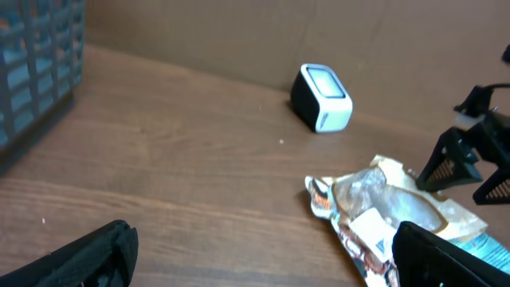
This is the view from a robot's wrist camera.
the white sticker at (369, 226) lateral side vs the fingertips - Right
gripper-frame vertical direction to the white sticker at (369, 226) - Down
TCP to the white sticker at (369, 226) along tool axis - 14.6 cm
